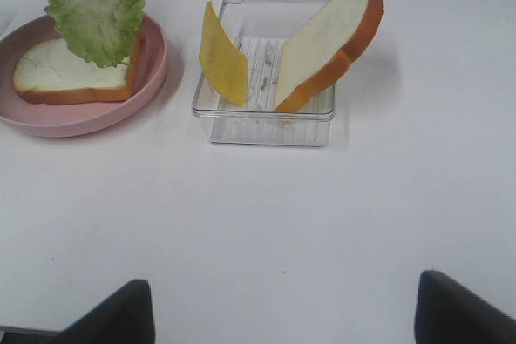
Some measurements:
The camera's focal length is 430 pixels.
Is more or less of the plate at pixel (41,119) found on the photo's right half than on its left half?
less
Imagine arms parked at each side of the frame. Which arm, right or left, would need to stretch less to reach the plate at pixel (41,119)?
left
